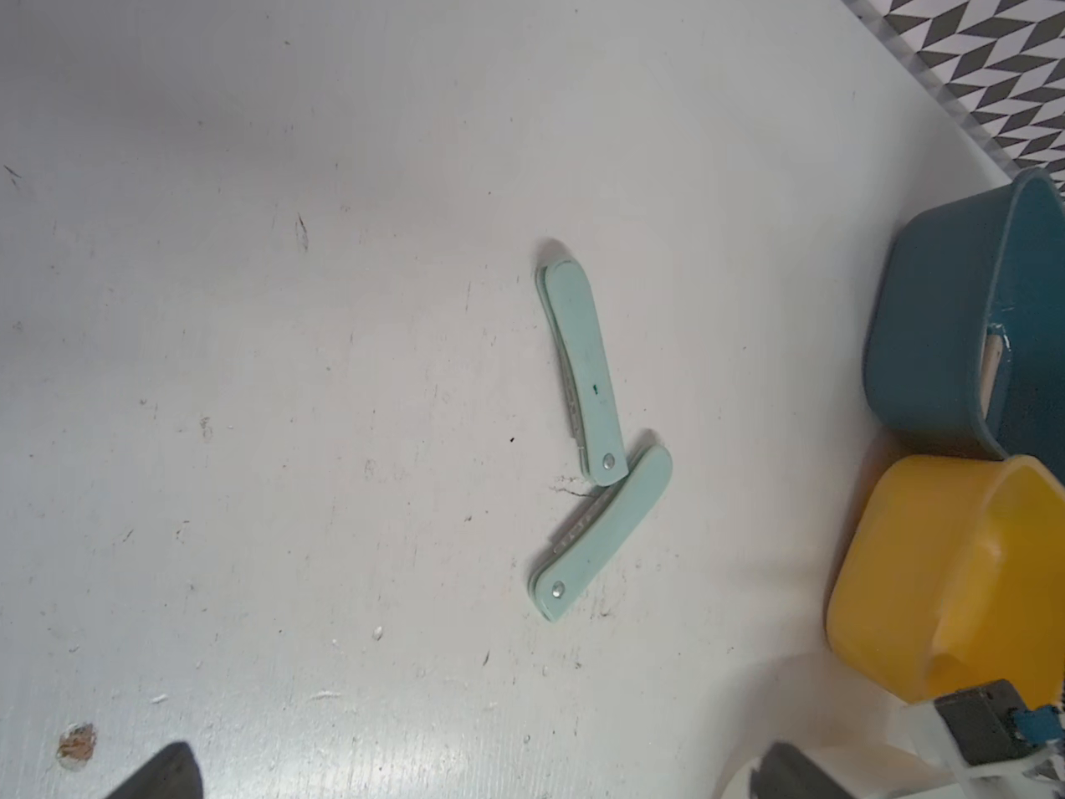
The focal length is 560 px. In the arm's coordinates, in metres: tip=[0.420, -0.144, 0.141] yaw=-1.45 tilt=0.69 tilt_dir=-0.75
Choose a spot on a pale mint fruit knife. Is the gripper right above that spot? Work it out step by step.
Pale mint fruit knife: pixel (565, 288)
Where the gripper would land: (273, 581)
Gap right in the picture ≈ 0.122 m
Gap up in the picture ≈ 0.106 m
Picture right, in the arm's axes = (cos(yaw), sin(yaw)) = (cos(-1.45), sin(-1.45)) = (0.121, -0.993)
Picture up, in the arm's axes = (-sin(yaw), cos(yaw)) = (0.993, 0.121)
Move = gap right · picture right + gap up · picture up = 0.122 · (0.121, -0.993) + 0.106 · (0.993, 0.121) = (0.120, -0.108) m
Target = tip + move = (0.420, -0.144) + (0.120, -0.108) = (0.540, -0.252) m
Length of the move = √(0.120² + (-0.108)²) = 0.161 m
Lined up (within 0.02 m)? 0.161 ≥ 0.02, so no
